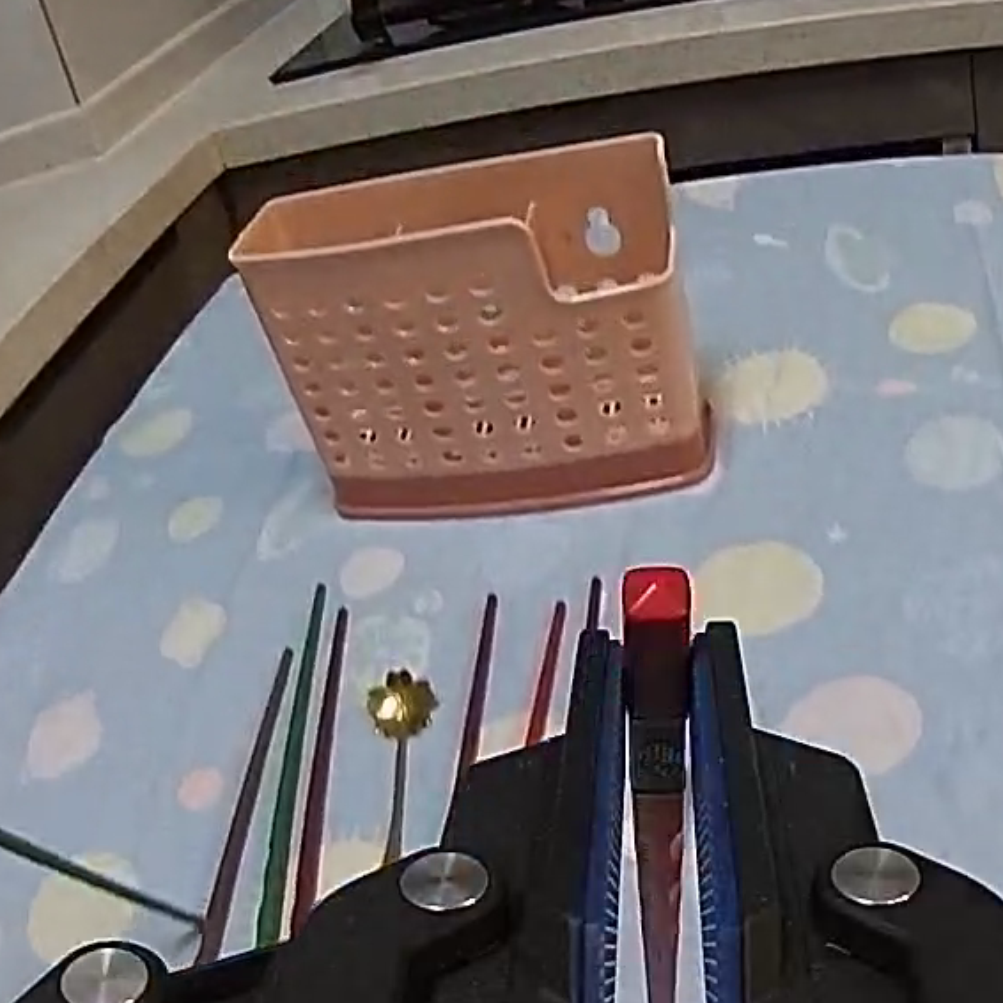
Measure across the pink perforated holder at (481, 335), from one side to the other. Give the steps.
Physical size ~ 15.8 cm
Edge pixels: (441, 168), (500, 512)
Size in pixels = sqrt((500 - 441)**2 + (512 - 168)**2) = 349 px
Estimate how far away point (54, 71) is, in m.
0.914
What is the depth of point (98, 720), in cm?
42.8
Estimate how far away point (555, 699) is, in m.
0.406
